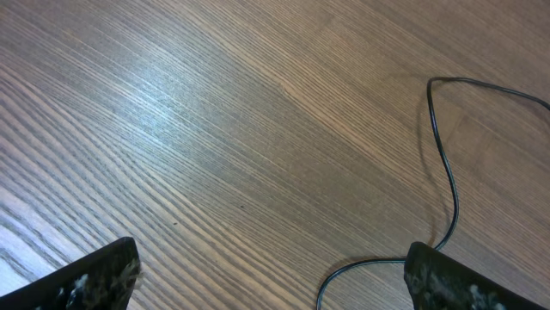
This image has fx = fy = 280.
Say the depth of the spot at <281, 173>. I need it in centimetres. That's 24.1 centimetres.
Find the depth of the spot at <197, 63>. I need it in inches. Roughly 9.7 inches from the viewpoint.
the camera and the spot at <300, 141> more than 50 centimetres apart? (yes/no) No
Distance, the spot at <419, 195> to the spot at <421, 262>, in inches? Estimated: 7.6 inches.
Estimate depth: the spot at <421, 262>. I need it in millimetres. 86 millimetres.
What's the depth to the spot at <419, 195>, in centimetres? Depth: 25.7 centimetres.
